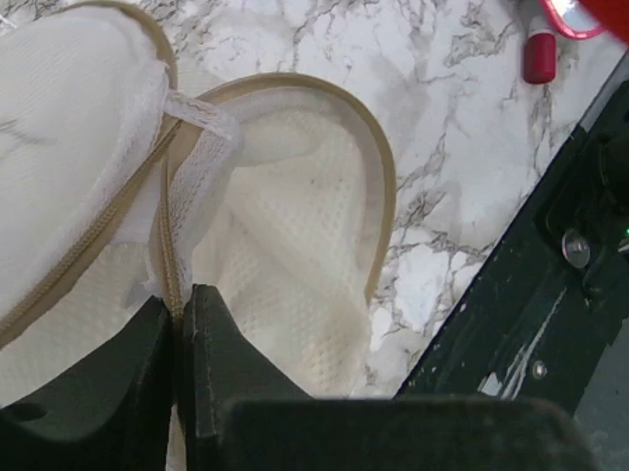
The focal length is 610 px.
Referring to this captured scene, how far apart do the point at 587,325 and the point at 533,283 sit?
0.061 meters

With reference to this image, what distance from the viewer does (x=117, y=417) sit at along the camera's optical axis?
0.228 ft

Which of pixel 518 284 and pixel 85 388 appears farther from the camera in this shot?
pixel 518 284

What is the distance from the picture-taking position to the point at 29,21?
10.74 inches

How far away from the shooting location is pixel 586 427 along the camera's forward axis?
0.464 metres

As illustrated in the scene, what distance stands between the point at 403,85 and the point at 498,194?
10.6cm

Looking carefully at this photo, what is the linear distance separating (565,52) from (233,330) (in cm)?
49.5

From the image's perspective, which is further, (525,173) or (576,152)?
(576,152)

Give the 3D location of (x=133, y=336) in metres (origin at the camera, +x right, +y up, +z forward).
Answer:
(-0.032, -0.018, 0.102)

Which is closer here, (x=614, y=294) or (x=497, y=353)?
(x=497, y=353)

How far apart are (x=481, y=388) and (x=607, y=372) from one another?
0.430 feet

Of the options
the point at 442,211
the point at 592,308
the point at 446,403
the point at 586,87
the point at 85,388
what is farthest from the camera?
the point at 586,87

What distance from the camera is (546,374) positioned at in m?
0.446

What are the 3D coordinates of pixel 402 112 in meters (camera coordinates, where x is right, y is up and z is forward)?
(0.056, 0.081, 0.409)

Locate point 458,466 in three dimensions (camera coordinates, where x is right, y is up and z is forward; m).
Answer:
(0.007, -0.012, 0.034)

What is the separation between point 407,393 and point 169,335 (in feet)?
0.949

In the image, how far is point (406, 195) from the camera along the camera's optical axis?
1.316 feet

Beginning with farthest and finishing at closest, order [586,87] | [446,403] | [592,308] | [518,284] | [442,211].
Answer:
[586,87]
[592,308]
[518,284]
[442,211]
[446,403]

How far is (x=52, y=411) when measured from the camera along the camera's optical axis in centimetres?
6.9

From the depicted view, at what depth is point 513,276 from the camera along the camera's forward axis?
44.6 centimetres

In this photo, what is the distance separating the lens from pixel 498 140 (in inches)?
18.12

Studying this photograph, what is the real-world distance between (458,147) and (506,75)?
0.085 meters

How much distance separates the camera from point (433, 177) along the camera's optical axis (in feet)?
1.366
